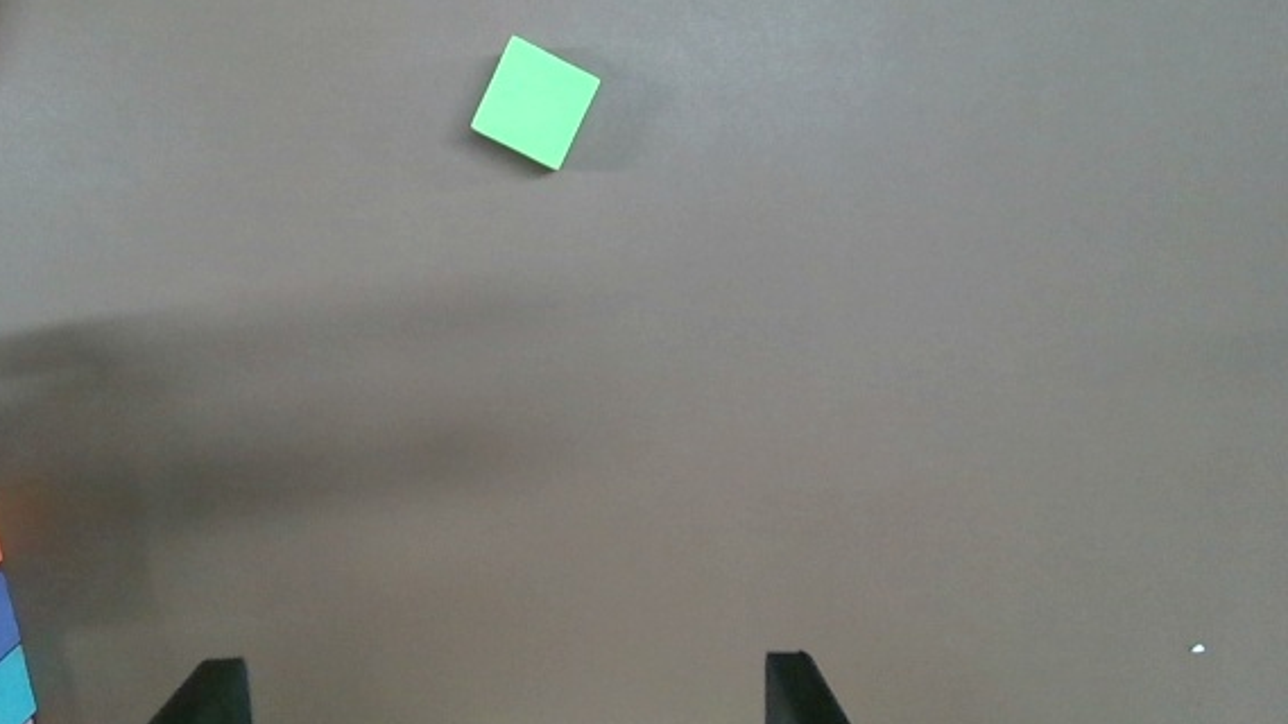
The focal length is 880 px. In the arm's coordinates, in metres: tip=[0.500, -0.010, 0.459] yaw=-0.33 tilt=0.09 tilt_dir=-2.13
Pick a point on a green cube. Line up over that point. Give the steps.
Green cube: at (535, 100)
Where the gripper would land: (560, 296)
Error right in the image ~ -0.012 m
Error up in the image ~ 0.130 m
Image right, in the arm's axes = (cos(yaw), sin(yaw)) = (cos(-0.33), sin(-0.33)) = (0.946, -0.324)
Image up, in the arm's axes = (-sin(yaw), cos(yaw)) = (0.324, 0.946)
Move = error right * image right + error up * image up = -0.012 * (0.946, -0.324) + 0.130 * (0.324, 0.946) = (0.031, 0.127) m
Target = tip + move = (0.500, -0.010) + (0.031, 0.127) = (0.531, 0.117) m
Distance to move = sqrt(0.031**2 + 0.127**2) = 0.131 m
Lined up already (within 0.02 m)? 0.131 >= 0.02, so no
